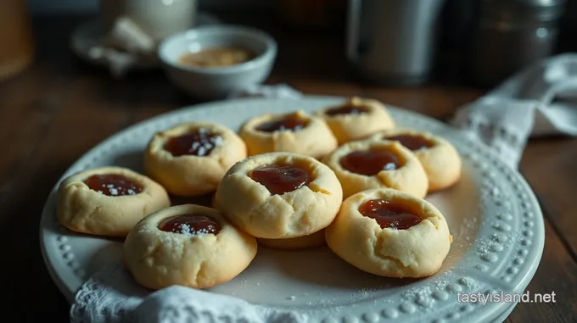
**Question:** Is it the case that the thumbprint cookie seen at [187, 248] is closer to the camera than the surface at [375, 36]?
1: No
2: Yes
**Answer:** 2

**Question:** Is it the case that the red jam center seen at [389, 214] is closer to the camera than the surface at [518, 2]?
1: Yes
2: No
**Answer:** 1

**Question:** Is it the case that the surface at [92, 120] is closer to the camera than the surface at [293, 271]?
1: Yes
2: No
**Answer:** 2

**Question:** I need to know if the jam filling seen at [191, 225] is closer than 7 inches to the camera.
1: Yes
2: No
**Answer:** 2

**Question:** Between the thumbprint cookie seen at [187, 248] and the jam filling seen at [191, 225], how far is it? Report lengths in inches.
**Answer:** 0.6 inches

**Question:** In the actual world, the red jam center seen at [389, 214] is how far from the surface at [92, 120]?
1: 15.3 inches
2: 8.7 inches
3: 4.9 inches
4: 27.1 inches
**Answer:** 2

